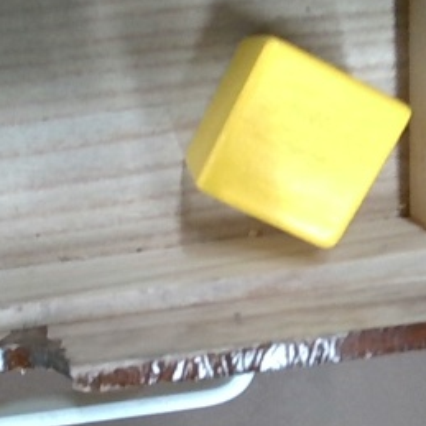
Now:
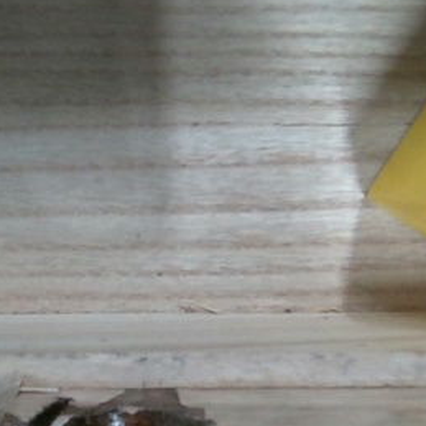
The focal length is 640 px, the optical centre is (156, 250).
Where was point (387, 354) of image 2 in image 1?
[193, 282]
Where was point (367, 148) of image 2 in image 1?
[181, 120]
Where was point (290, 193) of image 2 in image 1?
[127, 162]
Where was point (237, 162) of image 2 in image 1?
[82, 143]
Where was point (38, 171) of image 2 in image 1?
out of view
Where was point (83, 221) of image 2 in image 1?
out of view
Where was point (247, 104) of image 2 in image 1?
[83, 98]
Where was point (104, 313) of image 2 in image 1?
[1, 270]
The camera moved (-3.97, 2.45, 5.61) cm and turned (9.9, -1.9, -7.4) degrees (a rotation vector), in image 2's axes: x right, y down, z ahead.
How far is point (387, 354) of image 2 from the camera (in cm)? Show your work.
Same point in image 1: (193, 282)
Lens distortion: small
With the camera's turn undone = (193, 282) rotated by (-9.9, 1.9, 7.4) degrees = (204, 401)
Shift in x = 204 - 387 = -183 px
Pixels from centre = 204 - 156 = 48 px
Depth = (focal length * move right - pixels from centre * move ahead) / shift = (640 * (-3.97) - 48 * 5.61) / (-183) = (-2540.8 - 269.28) / (-183) = -2810.08 / (-183) = 15.4 cm
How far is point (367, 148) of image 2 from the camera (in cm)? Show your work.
Same point in image 1: (181, 120)
Lens distortion: small
With the camera's turn undone = (181, 120) rotated by (-9.9, 1.9, 7.4) degrees = (211, 237)
Shift in x = 211 - 367 = -156 px
Pixels from centre = 211 - 156 = 55 px
Depth = (focal length * move right - pixels from centre * move ahead) / shift = (640 * (-3.97) - 55 * 5.61) / (-156) = (-2540.8 - 308.55) / (-156) = -2849.35 / (-156) = 18.3 cm
